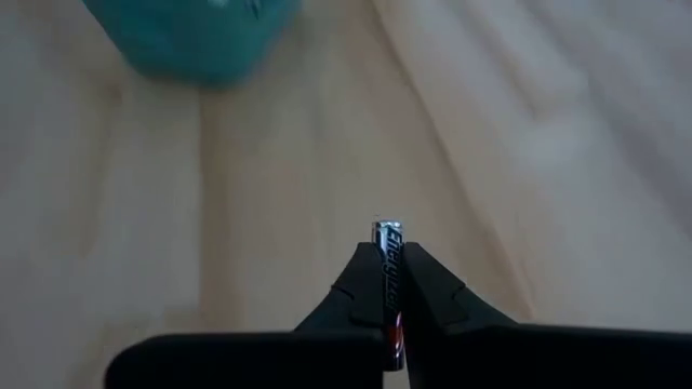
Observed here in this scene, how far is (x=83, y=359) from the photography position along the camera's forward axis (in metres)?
0.13

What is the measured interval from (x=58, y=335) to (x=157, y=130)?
0.348ft

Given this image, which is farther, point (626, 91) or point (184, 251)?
point (626, 91)

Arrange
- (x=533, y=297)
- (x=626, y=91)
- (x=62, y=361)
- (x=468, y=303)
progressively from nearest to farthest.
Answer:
(x=468, y=303)
(x=62, y=361)
(x=533, y=297)
(x=626, y=91)

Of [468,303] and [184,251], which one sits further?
[184,251]

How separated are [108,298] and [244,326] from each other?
0.06m

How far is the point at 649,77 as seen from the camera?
257mm

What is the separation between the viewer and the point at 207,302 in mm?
145

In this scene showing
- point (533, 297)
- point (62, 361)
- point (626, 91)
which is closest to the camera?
point (62, 361)

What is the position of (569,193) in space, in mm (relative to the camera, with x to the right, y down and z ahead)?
(120, -1, 191)

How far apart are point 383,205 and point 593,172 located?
0.13 meters

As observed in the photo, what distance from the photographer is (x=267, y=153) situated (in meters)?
0.19

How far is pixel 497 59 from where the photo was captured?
25.1 centimetres

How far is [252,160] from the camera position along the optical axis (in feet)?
0.61

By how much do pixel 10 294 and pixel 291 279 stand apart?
111 mm

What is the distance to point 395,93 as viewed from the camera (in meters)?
0.22

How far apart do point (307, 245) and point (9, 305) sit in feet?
0.39

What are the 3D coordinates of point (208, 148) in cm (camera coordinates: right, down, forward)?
(-7.5, -2.5, 18.7)

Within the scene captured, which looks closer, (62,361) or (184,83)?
(62,361)

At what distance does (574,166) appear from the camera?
202 millimetres

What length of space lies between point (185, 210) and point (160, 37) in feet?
0.32

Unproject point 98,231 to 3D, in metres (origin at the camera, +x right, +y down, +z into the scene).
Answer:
(-0.113, 0.016, 0.157)

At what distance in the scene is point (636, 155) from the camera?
0.696ft
